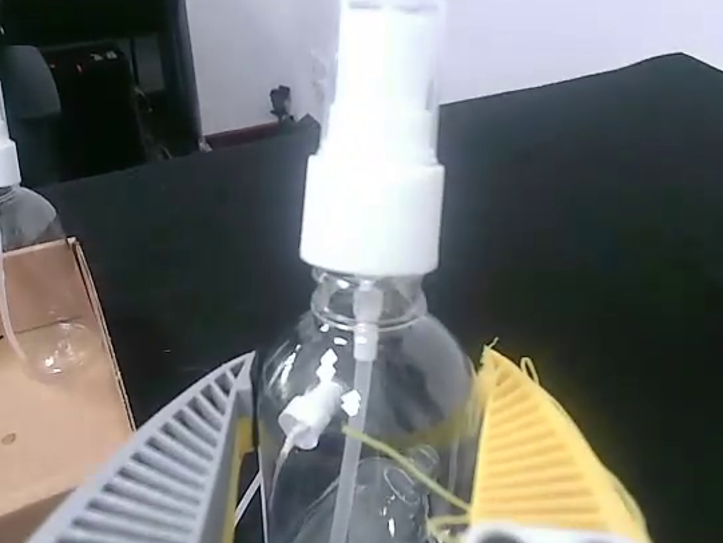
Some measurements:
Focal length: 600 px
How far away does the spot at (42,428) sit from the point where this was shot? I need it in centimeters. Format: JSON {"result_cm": 32.7}
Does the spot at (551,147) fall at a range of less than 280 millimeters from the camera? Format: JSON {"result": false}
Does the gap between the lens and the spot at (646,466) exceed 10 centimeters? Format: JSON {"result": true}
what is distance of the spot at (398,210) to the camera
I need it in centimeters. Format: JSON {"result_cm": 9.9}
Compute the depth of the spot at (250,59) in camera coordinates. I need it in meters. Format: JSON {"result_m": 1.851}
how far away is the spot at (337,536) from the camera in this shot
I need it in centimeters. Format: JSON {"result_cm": 11.4}
